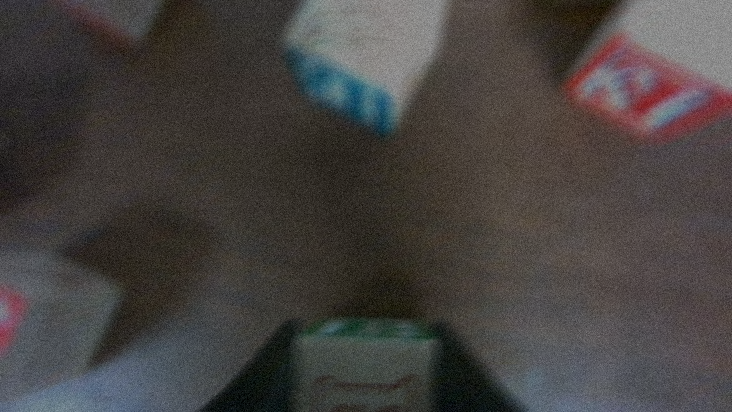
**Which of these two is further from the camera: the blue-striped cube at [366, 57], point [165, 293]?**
Point [165, 293]

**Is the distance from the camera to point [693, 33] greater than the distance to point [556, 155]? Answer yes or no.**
No

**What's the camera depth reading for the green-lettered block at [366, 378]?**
0.075 m

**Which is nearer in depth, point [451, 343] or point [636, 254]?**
Point [451, 343]

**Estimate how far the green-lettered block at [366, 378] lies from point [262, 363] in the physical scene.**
0.021 m

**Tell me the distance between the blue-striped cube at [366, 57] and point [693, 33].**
0.070 m

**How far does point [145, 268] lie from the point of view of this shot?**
0.116 m

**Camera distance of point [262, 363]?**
0.070 m

